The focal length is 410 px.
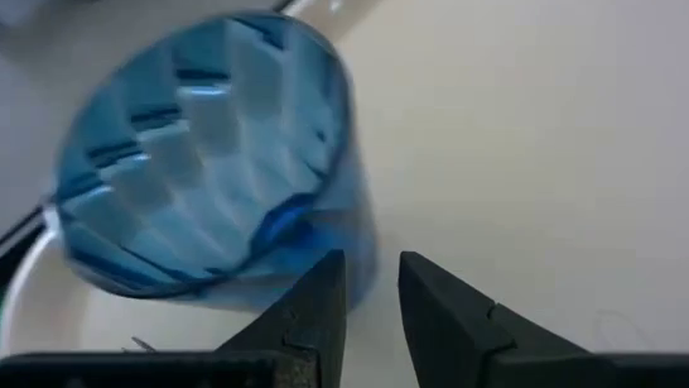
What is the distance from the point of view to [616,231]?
195 millimetres

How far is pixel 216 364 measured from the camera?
3.4cm

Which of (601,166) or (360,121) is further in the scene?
(360,121)

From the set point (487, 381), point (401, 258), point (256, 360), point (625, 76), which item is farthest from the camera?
point (625, 76)

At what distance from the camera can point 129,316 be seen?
0.769ft

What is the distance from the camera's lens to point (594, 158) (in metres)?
0.214

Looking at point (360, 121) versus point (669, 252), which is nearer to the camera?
point (669, 252)

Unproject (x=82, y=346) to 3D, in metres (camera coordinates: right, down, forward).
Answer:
(-0.150, 0.087, 0.228)

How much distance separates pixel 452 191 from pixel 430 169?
0.060ft

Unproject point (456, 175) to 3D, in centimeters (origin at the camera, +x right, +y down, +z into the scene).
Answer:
(6.2, -1.1, 22.8)

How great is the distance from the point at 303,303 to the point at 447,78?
22.1 cm

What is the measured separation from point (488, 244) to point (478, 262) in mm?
11

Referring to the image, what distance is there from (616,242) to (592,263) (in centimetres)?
1.6

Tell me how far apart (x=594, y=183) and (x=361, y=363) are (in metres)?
0.147

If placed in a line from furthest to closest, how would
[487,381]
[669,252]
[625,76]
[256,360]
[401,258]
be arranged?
[625,76] > [669,252] > [401,258] > [487,381] > [256,360]

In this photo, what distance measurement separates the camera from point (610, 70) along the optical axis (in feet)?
0.772

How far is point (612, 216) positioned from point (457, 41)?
5.70 inches

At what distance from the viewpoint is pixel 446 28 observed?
28.0 centimetres

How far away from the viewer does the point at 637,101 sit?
0.730ft

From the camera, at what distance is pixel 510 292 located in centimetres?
19.4

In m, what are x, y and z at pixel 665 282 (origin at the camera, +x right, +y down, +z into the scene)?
(0.142, 0.039, 0.181)

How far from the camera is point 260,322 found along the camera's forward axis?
66mm

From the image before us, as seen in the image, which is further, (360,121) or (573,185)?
(360,121)
